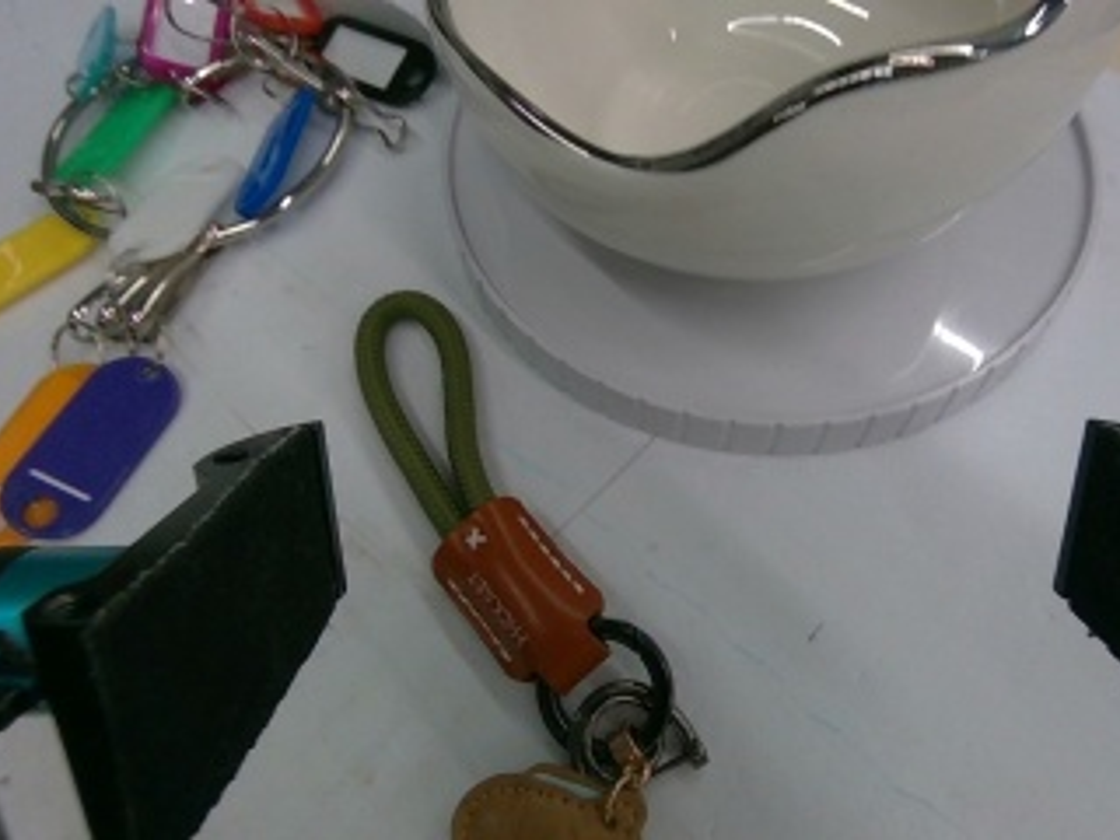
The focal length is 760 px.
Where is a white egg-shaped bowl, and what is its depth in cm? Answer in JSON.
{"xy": [757, 138], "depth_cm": 11.1}
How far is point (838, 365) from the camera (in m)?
0.17
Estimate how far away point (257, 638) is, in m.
0.07
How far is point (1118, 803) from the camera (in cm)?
14.3
